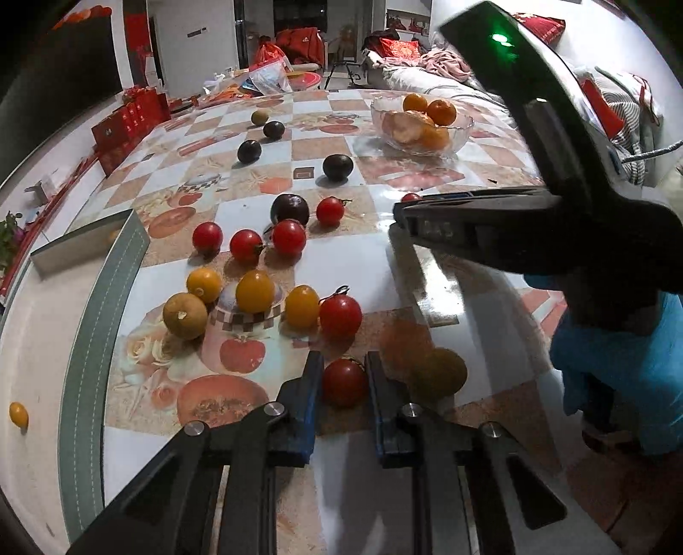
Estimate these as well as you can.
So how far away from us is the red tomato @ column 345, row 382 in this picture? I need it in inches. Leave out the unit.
4.1

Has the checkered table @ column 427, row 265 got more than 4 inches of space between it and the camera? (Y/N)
Y

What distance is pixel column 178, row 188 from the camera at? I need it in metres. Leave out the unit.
0.225

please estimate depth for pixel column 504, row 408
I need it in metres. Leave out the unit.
0.111

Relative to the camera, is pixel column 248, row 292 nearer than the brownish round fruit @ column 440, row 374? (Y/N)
N

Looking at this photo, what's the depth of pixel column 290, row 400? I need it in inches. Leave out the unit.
3.3

